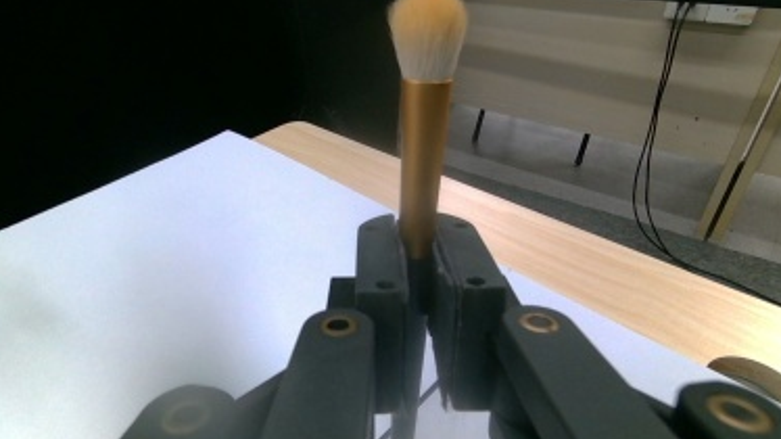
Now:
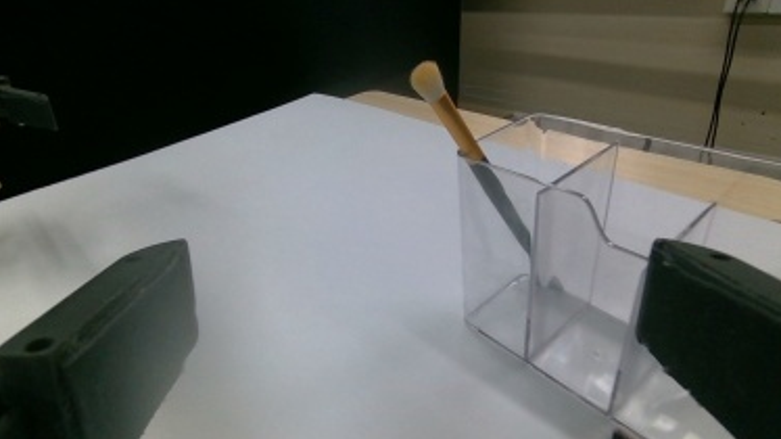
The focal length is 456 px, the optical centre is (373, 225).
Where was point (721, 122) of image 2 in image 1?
[658, 130]
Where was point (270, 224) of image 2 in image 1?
[143, 377]
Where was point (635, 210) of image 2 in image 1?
out of view
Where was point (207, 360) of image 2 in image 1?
out of view
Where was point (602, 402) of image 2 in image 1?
out of view
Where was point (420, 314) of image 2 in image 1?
out of view
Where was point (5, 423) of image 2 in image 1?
on the gripper
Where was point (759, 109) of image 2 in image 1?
[693, 115]
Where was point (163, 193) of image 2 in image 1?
[13, 307]
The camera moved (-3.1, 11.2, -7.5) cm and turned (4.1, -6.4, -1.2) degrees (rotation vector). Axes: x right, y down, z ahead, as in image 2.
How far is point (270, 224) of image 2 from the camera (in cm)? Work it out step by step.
In image 1: (143, 377)
Lens distortion: small
Without the rotation = (143, 377) rotated by (-4.1, 6.4, 1.2) degrees = (195, 401)
Disparity in y = 401 - 224 = 177 px
Pixels from centre = 401 - 225 = 176 px
Depth = (focal length * move down - pixels from centre * move ahead) / disparity = (456 * 11.2 - 176 * (-7.5)) / 177 = (5107.2 - (-1320)) / 177 = 6427.2 / 177 = 36.3 cm
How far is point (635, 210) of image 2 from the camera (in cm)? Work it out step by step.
In image 1: out of view, so can't triangulate
Depth ~ 20.2 cm
